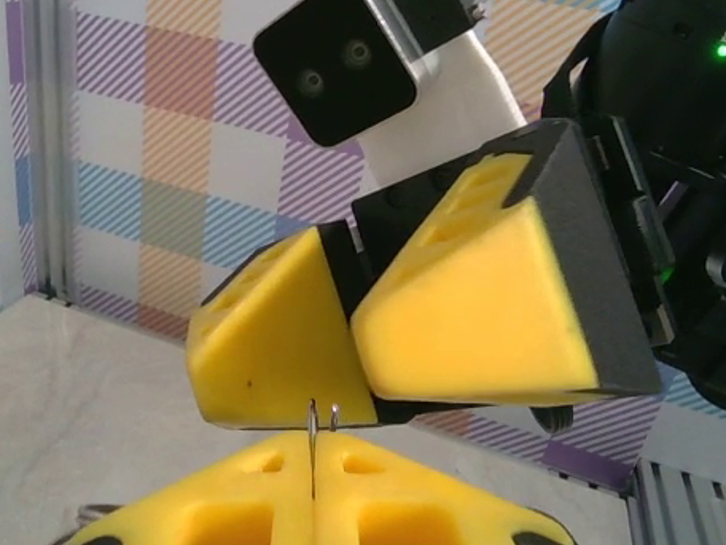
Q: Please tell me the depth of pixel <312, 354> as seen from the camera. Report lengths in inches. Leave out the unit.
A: 6.3
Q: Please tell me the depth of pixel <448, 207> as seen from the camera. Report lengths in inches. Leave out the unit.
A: 5.1
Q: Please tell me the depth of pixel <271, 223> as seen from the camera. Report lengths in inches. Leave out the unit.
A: 27.7
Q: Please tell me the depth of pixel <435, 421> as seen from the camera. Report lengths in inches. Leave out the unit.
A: 29.0
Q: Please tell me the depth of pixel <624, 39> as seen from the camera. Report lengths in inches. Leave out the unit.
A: 8.2
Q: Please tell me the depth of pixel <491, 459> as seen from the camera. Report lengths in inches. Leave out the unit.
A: 25.8
